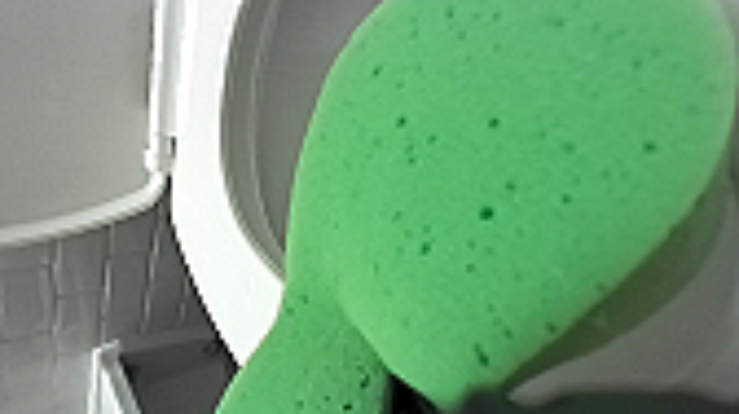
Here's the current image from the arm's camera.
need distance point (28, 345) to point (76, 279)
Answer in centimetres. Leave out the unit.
16.8
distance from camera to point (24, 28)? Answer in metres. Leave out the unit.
0.331
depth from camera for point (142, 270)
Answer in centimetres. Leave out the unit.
79.3
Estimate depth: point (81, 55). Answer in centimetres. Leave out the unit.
36.4
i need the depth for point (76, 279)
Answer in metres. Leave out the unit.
0.718
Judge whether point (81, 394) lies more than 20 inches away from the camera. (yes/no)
yes
